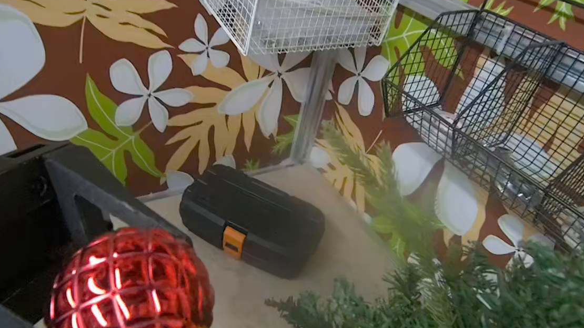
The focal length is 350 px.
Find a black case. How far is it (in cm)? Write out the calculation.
Location: (229, 199)
Endpoints: (186, 190), (314, 250)
Size in pixels = √((314 - 186)² + (250 - 190)²) = 141 px
Real size ≈ 24.5 cm
Depth = focal length · real size / size in pixels = 350 · 24.5 / 141 = 60.8 cm
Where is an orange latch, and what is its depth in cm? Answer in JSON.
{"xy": [232, 236], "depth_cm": 58.8}
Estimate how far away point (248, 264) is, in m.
0.62
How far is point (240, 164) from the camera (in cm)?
84.8
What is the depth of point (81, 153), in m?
0.16
